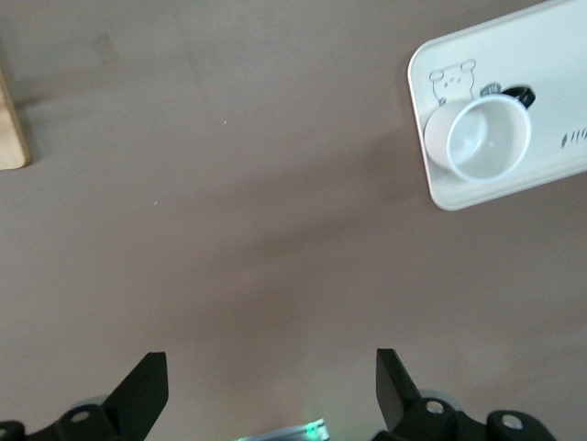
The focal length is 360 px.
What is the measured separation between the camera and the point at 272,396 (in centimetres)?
59.2

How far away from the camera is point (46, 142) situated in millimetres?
450

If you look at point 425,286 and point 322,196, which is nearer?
point 322,196

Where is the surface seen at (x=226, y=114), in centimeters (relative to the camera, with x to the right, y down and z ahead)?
(-8.9, -13.9, 44.8)

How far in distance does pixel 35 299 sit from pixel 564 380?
0.866 metres

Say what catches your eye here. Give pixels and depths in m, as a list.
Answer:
- cup (479, 138): 0.470 m
- pale tray (513, 46): 0.436 m

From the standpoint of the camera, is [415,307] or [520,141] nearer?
[520,141]

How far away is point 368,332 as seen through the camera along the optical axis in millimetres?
559

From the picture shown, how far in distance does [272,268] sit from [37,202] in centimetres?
33.1

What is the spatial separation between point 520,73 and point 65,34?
557 millimetres

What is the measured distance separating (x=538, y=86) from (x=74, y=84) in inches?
22.97

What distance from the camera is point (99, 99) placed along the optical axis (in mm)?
437

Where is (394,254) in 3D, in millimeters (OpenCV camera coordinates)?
(144, 44, 519)

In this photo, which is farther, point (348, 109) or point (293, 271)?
point (293, 271)

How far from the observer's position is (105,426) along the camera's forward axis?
0.098 metres

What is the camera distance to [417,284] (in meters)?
0.537

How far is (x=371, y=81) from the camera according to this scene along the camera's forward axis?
1.455 feet

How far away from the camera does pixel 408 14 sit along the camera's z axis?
421 mm
